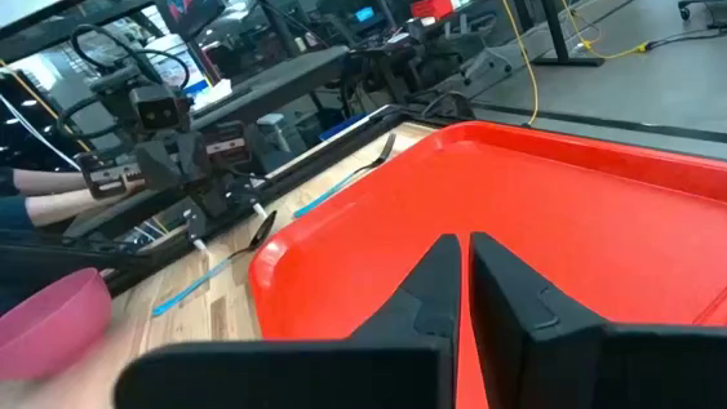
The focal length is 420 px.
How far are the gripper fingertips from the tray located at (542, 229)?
27.7 centimetres
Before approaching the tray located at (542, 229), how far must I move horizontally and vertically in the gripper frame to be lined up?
9.7 centimetres right and 11.6 centimetres down
